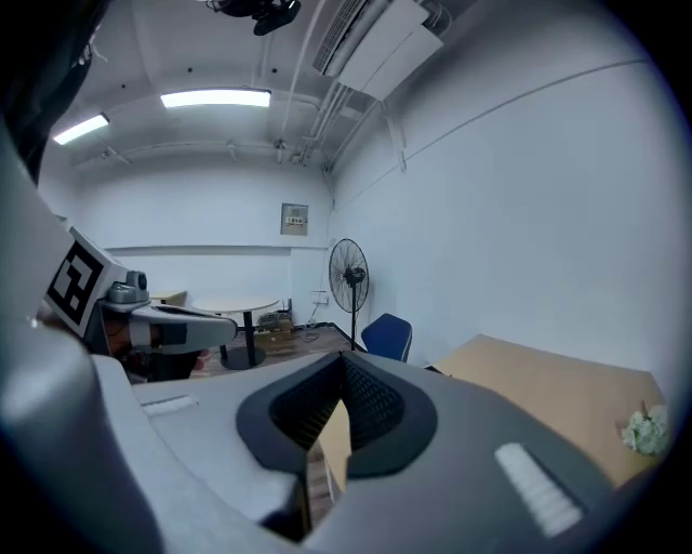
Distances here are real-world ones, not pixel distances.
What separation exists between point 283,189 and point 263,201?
1.341 ft

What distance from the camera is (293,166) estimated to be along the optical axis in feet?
8.45

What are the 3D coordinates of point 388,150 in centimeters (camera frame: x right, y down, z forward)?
(49.2, -129.3, 148.0)

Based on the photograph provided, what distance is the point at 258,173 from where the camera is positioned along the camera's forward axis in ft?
7.73

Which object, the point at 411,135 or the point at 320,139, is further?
the point at 320,139

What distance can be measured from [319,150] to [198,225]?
2303 millimetres

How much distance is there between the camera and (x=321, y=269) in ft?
9.64

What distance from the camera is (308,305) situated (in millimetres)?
2873

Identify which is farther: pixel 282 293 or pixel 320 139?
pixel 282 293

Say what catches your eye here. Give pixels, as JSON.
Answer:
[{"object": "table", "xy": [551, 400]}]

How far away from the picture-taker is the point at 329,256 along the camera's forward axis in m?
2.90

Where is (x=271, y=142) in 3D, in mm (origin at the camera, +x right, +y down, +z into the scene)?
(-1097, -2020, 2037)

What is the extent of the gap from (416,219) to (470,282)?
2.160 feet

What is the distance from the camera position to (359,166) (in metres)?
2.03

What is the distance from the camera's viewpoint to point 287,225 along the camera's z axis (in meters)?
2.63

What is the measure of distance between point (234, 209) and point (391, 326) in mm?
2770

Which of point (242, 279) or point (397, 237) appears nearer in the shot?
point (397, 237)

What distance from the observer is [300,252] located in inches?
108.94
